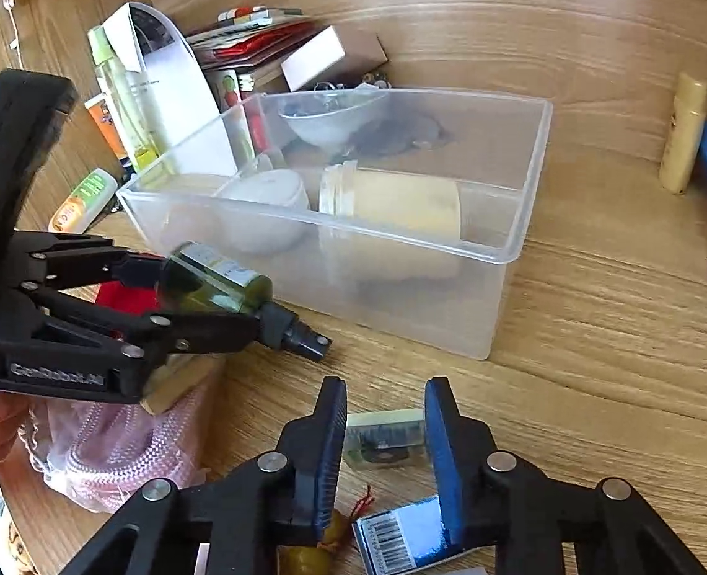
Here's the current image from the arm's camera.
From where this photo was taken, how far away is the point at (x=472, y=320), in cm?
15.5 centimetres.

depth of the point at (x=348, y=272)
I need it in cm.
17.1 centimetres.

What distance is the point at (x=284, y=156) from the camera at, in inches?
13.8 inches.

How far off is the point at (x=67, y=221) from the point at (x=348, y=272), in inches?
16.0 inches.

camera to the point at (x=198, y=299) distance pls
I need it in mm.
180 millimetres.

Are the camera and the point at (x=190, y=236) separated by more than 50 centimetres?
No.

